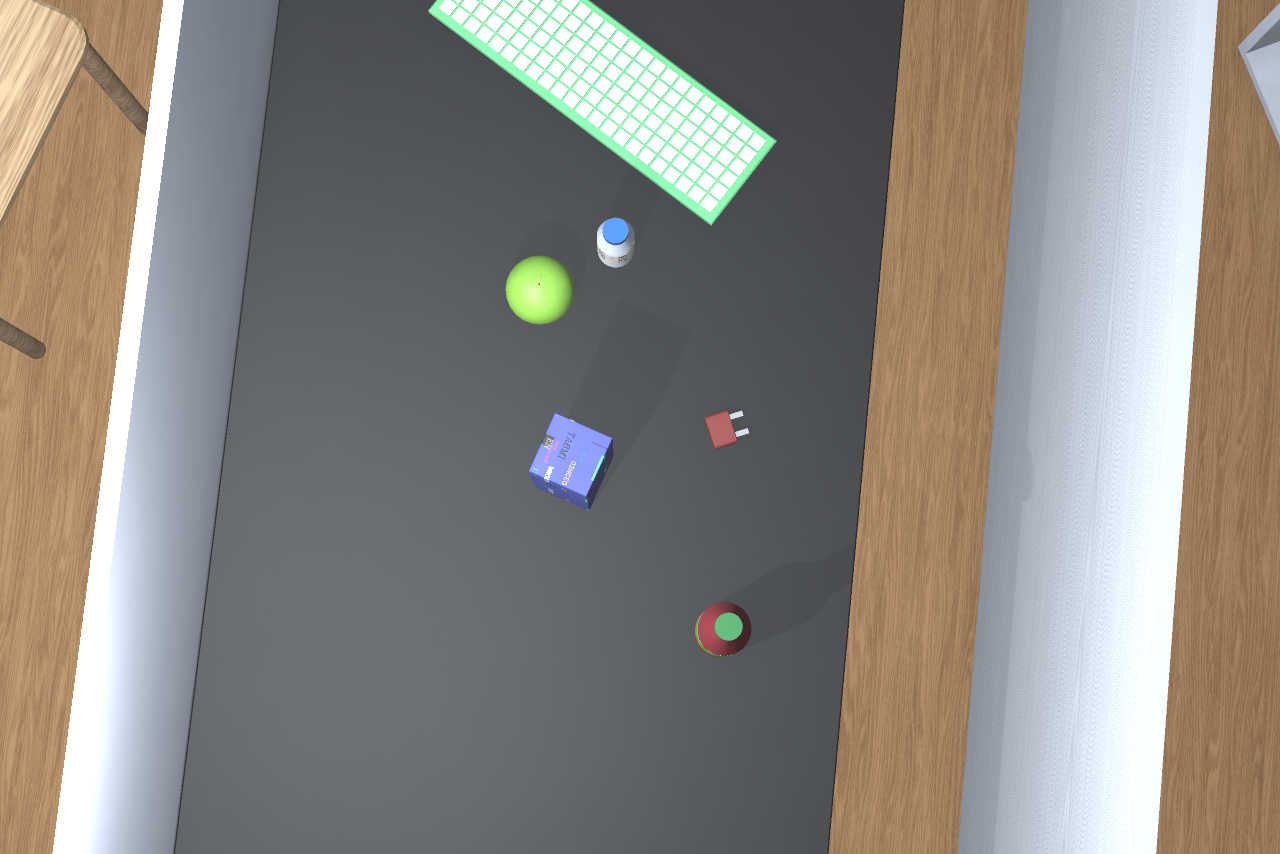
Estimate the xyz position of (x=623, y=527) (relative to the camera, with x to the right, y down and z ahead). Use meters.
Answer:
(-0.020, 0.120, 2.630)

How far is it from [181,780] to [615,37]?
1027mm

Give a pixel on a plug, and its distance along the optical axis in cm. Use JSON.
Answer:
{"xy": [723, 428], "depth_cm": 263.1}

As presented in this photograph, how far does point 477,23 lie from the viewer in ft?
8.804

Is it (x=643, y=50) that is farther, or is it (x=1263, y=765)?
(x=1263, y=765)

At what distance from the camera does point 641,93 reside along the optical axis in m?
2.675

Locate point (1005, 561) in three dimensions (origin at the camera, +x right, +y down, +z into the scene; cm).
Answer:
(51.2, 18.8, 309.6)

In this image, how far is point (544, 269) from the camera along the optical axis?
259.3 cm

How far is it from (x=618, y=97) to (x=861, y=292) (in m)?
0.377

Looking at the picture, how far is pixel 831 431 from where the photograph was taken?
8.680ft

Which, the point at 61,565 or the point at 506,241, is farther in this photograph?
the point at 61,565

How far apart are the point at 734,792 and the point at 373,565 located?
0.503 metres

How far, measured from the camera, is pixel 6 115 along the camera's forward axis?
2.908m

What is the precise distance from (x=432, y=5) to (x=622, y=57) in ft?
0.789

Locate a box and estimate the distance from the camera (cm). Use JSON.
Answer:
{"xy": [572, 461], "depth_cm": 243.7}

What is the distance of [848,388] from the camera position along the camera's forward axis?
2652 mm

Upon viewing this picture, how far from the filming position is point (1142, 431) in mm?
2317

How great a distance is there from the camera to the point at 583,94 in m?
2.674

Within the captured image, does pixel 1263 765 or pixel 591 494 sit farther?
pixel 1263 765
